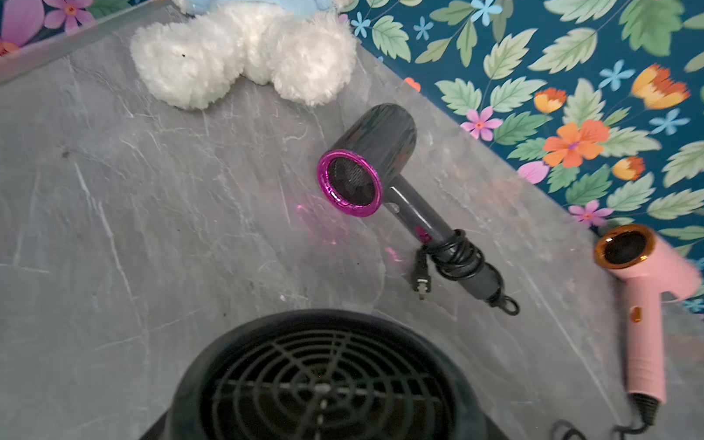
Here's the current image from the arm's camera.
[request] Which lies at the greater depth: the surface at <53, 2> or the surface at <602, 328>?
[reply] The surface at <602, 328>.
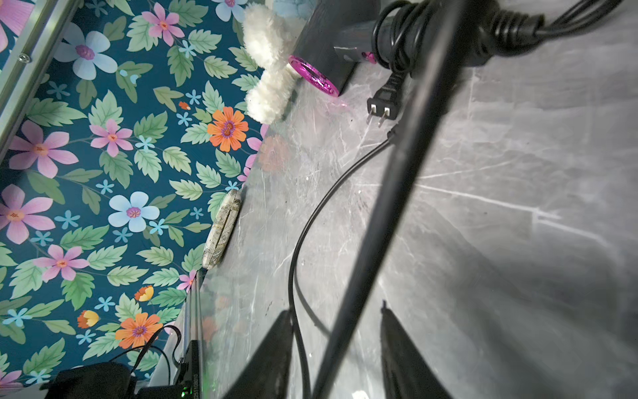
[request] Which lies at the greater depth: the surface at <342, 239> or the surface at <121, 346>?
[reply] The surface at <121, 346>.
